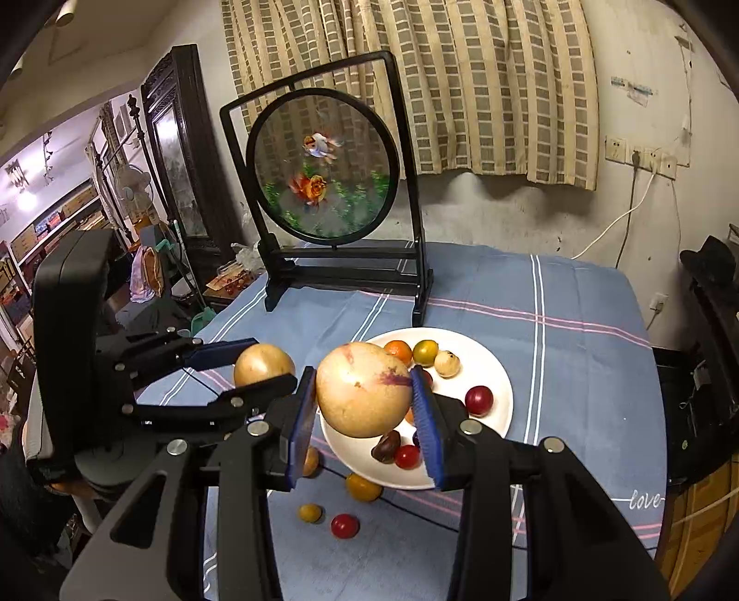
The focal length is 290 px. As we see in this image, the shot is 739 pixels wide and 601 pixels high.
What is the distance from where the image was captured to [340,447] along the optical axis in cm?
31.8

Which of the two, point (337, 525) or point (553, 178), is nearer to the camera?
point (337, 525)

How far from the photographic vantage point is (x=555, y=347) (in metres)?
0.370

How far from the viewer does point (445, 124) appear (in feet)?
2.633

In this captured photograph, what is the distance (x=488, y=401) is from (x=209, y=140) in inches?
68.43

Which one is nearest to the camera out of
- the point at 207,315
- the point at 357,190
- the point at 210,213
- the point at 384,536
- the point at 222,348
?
the point at 222,348

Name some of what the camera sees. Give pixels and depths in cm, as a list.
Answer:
- plate [501, 402]: 32.1 cm

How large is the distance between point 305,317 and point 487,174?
2.440ft

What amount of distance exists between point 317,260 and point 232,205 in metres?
1.170

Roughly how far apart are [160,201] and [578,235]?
247.9 centimetres

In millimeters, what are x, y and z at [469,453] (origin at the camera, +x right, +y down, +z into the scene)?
(29, 42, 67)

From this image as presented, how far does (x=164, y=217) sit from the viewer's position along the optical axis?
5.565ft

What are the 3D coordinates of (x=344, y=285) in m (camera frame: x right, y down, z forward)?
(-0.045, -0.034, 0.602)

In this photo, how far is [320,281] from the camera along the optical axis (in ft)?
2.044

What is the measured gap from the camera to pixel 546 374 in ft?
1.125

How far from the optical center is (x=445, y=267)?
601 mm

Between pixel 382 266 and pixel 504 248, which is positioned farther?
pixel 504 248

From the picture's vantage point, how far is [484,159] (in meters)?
0.790
